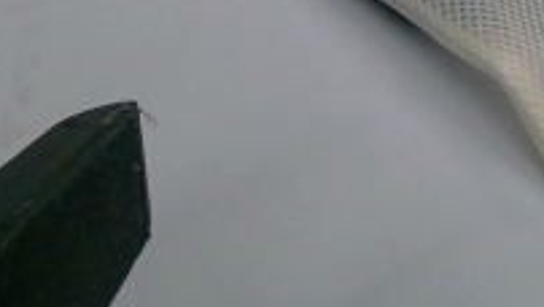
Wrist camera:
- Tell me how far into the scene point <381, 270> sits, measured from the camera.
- 18.8 cm.
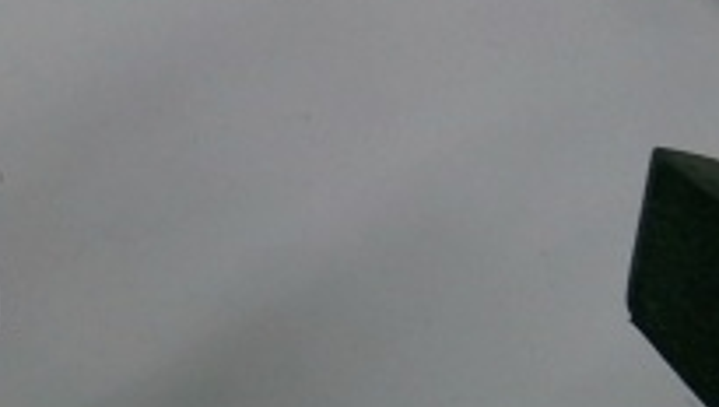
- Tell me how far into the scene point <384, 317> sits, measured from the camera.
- 15.1 cm.
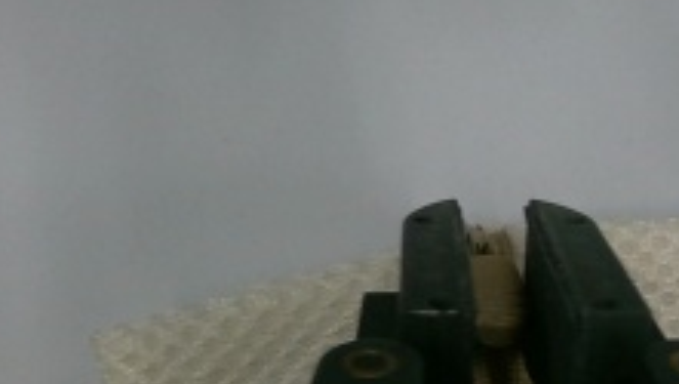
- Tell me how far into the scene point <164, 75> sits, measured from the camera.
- 14.4 cm.
